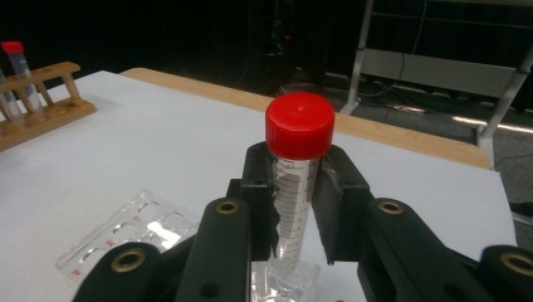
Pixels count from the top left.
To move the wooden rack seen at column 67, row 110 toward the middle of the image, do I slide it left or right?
right

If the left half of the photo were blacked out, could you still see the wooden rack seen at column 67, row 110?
no

